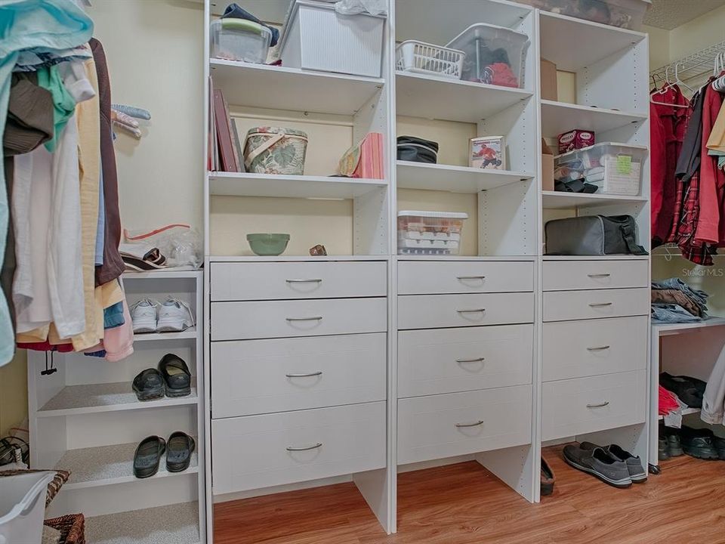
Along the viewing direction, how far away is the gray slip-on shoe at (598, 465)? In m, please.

2.07 meters

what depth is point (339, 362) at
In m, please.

1.70 meters

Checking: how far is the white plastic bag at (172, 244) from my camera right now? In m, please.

1.78 meters

